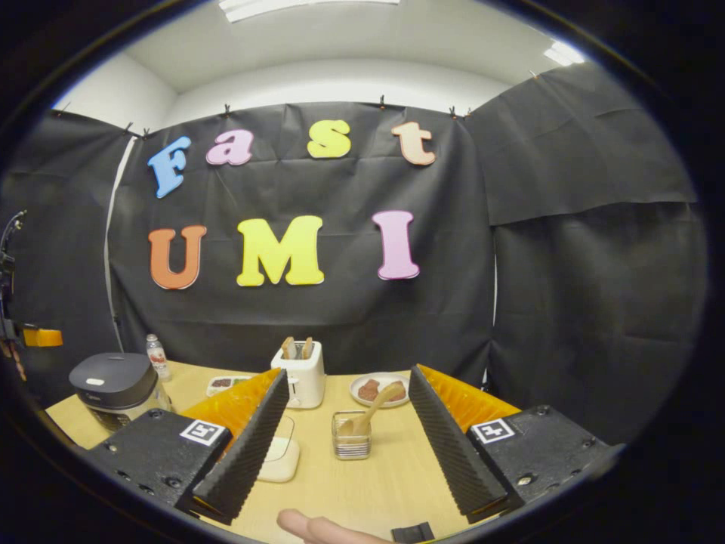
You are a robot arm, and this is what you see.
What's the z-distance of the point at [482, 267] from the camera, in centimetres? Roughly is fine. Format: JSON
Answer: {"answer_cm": 99}
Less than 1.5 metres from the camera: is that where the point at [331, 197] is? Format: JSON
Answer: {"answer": true}
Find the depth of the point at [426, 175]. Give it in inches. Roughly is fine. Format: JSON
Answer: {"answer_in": 39}
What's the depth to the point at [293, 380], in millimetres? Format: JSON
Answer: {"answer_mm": 545}
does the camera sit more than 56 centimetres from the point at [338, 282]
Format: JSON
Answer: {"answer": true}
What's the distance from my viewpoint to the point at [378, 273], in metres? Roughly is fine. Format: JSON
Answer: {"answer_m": 0.94}
